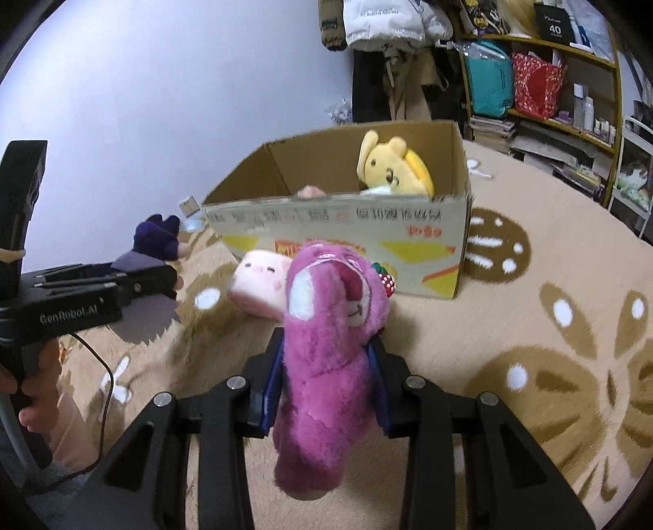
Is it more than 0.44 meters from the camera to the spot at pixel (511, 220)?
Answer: No.
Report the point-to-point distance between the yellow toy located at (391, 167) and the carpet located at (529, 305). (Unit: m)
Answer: About 0.191 meters.
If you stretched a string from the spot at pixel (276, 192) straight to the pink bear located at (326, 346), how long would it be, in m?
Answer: About 0.302 meters.
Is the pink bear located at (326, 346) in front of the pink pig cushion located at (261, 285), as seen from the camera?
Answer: Yes.
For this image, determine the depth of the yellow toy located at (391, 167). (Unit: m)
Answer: About 0.232 meters.
